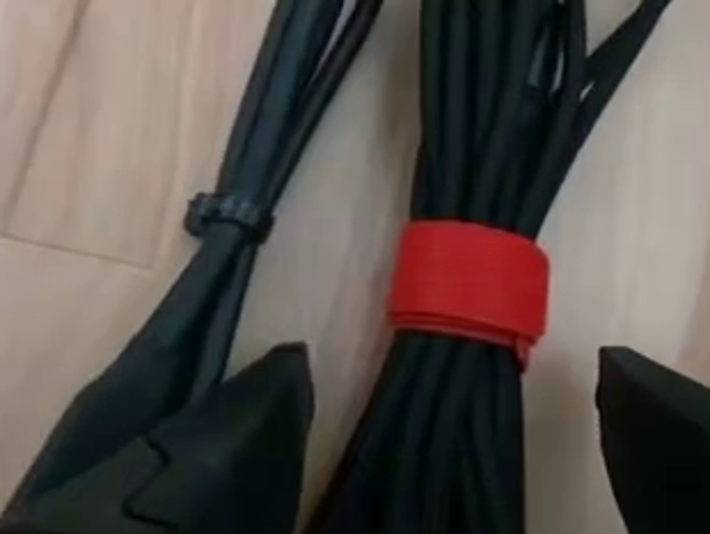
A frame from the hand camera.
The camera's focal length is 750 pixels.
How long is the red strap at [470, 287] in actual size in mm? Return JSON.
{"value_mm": 21}
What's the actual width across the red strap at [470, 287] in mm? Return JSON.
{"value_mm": 14}
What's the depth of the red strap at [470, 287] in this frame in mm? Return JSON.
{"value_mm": 96}
